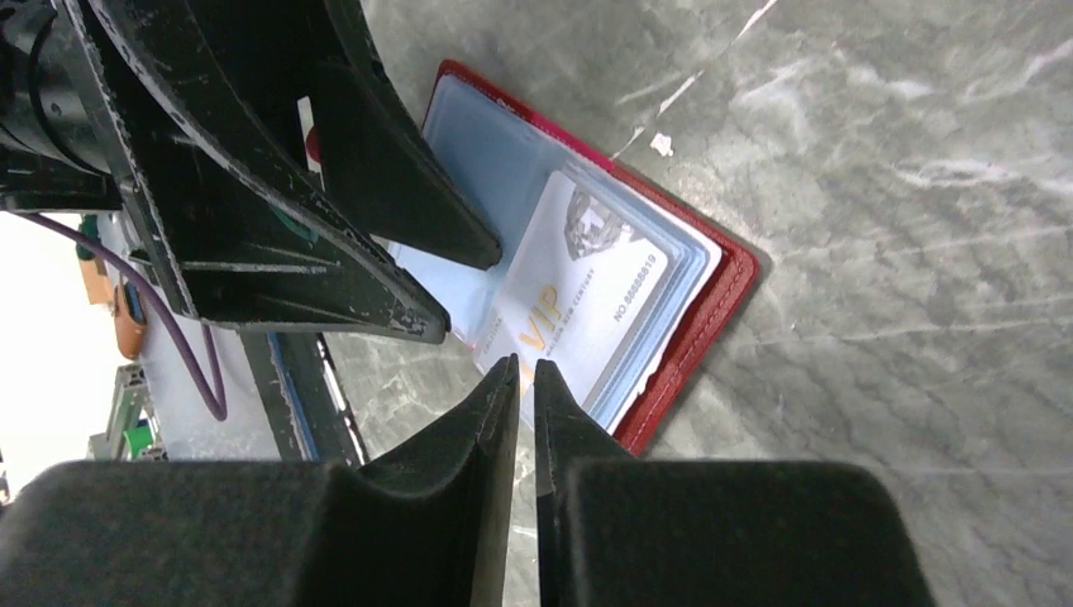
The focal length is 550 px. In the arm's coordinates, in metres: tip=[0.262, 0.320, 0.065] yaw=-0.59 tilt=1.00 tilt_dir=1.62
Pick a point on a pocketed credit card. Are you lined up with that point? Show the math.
Pocketed credit card: pixel (586, 272)
Where the gripper would land, going straight down: (618, 345)
Gap right in the image ≈ -0.012 m
Gap up in the image ≈ 0.023 m
Image right, in the arm's axes = (cos(yaw), sin(yaw)) = (cos(-0.59), sin(-0.59)) = (0.831, -0.556)
Image up, in the arm's axes = (-sin(yaw), cos(yaw)) = (0.556, 0.831)
Move = gap right × image right + gap up × image up = -0.012 × (0.831, -0.556) + 0.023 × (0.556, 0.831) = (0.003, 0.026) m
Goal = tip + move = (0.262, 0.320) + (0.003, 0.026) = (0.265, 0.346) m
Length of the move = √(0.003² + 0.026²) = 0.026 m
Lined up (within 0.02 m)? 0.026 ≥ 0.02, so no
